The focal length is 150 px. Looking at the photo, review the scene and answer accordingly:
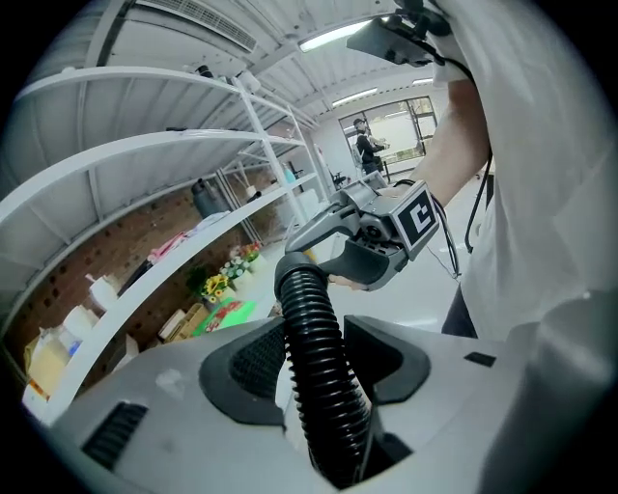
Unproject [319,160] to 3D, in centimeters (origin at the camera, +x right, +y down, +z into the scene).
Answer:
(12.8, -158.8, 246.1)

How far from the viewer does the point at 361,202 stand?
16.9 centimetres

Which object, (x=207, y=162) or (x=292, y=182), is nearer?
(x=207, y=162)

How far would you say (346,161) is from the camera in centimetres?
479.3

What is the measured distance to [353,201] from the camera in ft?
0.566

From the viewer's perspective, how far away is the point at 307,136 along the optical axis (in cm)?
436.3

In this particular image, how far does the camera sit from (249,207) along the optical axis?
69.5 cm

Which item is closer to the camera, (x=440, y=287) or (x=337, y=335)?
(x=337, y=335)

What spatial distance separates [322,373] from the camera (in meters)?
0.084

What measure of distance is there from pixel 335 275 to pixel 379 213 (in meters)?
0.107

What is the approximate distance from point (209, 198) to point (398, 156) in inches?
234.25

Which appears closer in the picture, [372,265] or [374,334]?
[374,334]

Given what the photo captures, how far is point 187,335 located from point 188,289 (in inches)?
15.28

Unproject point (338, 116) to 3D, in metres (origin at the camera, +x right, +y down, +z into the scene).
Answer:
(0.924, -4.604, 4.082)

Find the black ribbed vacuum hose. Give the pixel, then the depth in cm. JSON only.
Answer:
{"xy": [319, 377], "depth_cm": 8.3}

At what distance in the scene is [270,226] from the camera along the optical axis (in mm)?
1824

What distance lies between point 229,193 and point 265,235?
602 mm

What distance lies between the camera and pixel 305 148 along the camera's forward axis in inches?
65.42
